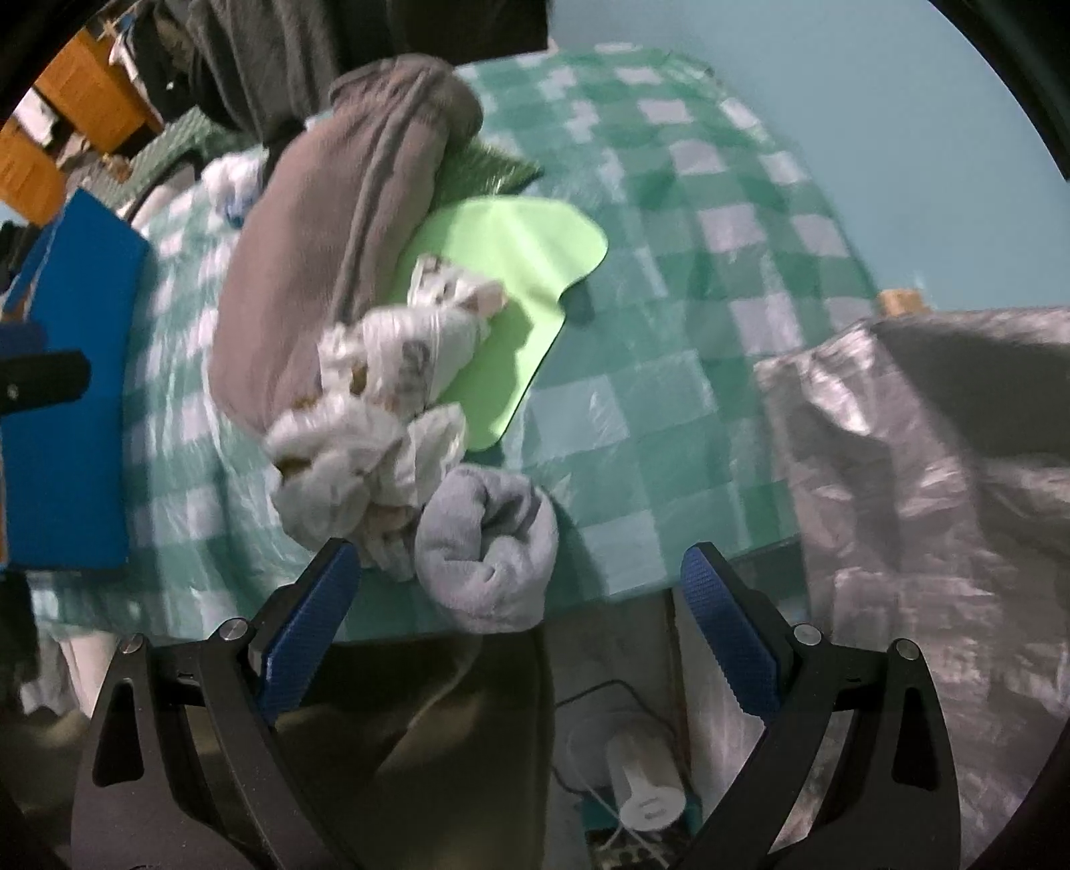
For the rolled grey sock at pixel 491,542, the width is 4.5 centimeters.
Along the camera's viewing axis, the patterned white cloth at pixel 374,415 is 14.0 centimeters out.
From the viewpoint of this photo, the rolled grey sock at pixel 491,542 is 13.0 centimeters away.
